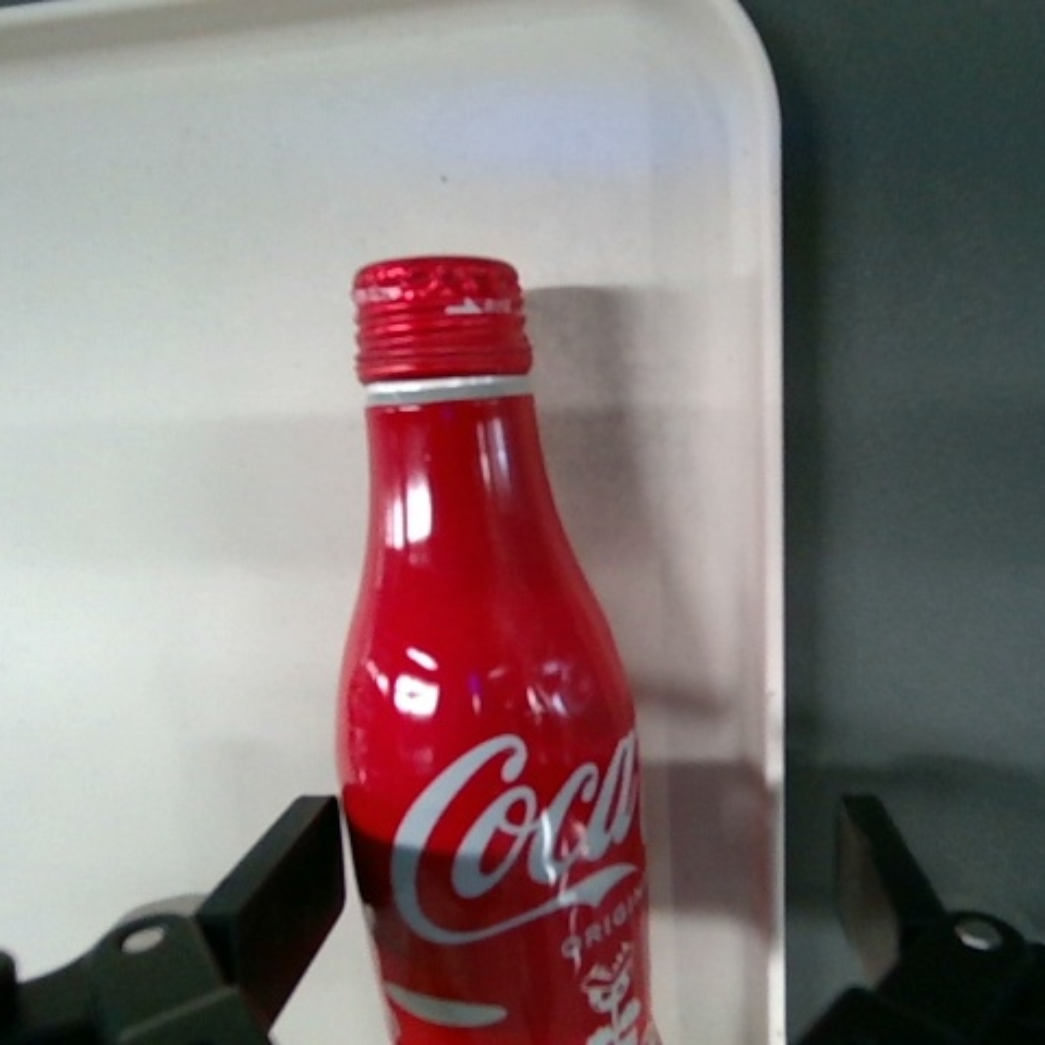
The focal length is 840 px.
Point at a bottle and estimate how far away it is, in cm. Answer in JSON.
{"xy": [488, 767], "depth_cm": 12.8}
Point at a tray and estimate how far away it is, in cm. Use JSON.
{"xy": [166, 183], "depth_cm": 18.2}
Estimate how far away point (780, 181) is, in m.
0.160
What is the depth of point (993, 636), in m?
0.163
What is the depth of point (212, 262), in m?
0.182
